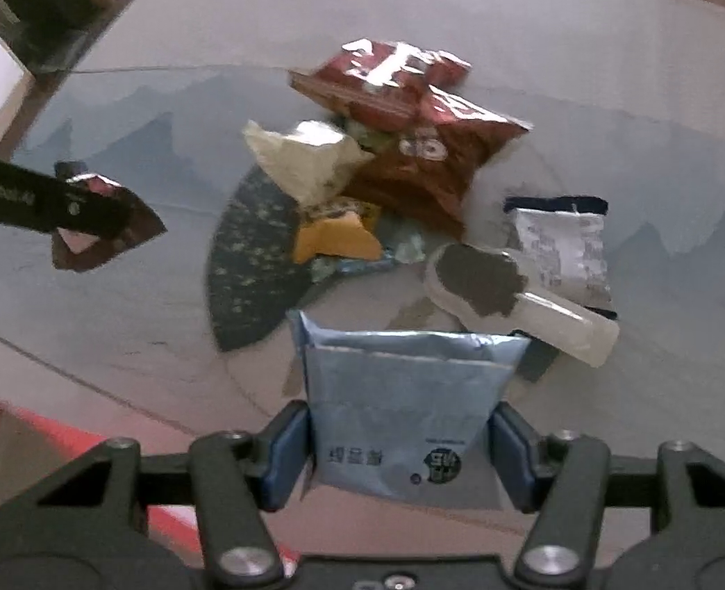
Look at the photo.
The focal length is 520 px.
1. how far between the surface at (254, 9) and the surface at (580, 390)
44.9 cm
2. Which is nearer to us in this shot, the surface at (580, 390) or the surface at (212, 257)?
The surface at (580, 390)
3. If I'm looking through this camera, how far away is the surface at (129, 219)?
22.4 cm
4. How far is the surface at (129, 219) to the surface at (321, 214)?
12.4 cm
